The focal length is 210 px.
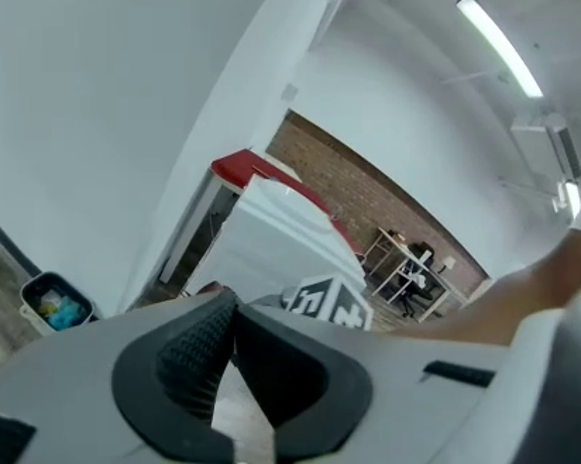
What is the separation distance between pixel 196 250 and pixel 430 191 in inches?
131.03

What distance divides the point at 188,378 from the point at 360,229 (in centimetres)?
344.9

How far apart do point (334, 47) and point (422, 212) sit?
2.679 m

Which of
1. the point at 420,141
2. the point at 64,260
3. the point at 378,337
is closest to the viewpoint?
the point at 378,337

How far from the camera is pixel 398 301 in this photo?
3.387 metres

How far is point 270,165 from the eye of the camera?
1.711 m

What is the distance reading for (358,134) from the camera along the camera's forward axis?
2.702 metres

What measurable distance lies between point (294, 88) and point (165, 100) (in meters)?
2.399

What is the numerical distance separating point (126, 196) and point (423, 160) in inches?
138.90

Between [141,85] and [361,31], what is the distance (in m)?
3.200

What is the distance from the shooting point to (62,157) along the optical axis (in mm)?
338

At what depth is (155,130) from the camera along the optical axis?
35.2 centimetres

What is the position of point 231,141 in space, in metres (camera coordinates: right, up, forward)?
(-0.266, 0.431, 0.924)

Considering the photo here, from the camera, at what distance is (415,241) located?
3.459 meters

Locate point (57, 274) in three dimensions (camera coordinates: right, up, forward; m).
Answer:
(-0.824, -0.197, 0.485)

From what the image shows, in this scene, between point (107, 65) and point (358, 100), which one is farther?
point (358, 100)

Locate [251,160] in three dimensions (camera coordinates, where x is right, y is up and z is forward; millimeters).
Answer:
(-253, 492, 1382)

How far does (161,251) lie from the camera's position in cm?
78.3

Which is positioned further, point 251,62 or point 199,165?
point 199,165

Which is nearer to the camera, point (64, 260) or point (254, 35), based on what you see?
point (254, 35)

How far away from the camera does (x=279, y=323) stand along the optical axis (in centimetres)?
8.6

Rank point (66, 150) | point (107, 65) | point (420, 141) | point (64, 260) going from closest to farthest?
point (107, 65)
point (66, 150)
point (64, 260)
point (420, 141)

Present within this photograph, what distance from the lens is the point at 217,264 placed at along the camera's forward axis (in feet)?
1.140
